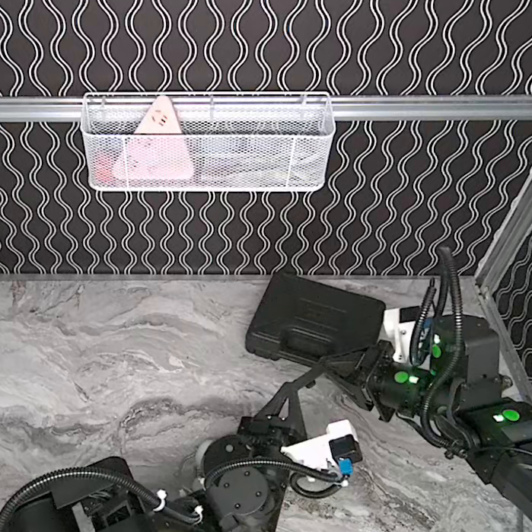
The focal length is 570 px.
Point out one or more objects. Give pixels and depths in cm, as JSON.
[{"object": "white twin-bell alarm clock", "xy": [242, 495], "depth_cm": 63.5}, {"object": "black plastic tool case", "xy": [297, 320], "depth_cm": 109.0}]
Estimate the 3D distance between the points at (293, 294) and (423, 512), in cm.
46.0
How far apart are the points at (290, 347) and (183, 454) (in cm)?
29.1
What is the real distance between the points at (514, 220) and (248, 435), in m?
0.781
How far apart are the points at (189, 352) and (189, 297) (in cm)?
14.4
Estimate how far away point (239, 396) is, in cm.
104.8
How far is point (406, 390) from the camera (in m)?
0.668
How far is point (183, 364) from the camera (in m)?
1.091
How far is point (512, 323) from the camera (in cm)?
118.6
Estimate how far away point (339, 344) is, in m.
1.050
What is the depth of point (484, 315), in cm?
118.5
